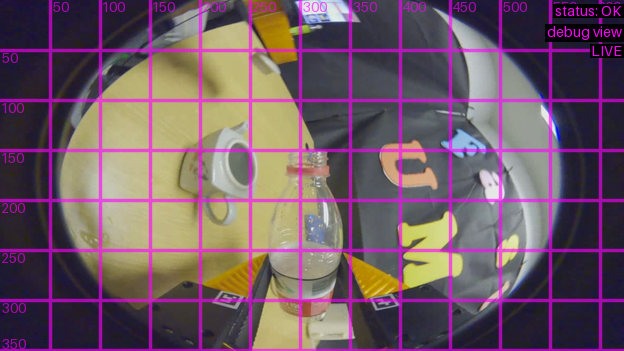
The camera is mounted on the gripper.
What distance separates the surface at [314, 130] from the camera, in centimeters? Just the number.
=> 91.8
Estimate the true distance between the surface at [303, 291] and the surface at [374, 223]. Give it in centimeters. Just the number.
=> 68.1
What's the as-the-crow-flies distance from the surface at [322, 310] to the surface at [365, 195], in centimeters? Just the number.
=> 70.2
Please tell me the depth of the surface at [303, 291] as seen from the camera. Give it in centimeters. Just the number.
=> 10.4
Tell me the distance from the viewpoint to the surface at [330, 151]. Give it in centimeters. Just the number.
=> 88.0
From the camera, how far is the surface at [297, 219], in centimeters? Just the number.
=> 11.1
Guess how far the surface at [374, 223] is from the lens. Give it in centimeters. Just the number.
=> 70.8
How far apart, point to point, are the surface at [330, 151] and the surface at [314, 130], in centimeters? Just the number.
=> 16.1
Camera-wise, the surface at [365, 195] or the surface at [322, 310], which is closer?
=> surface at [322, 310]
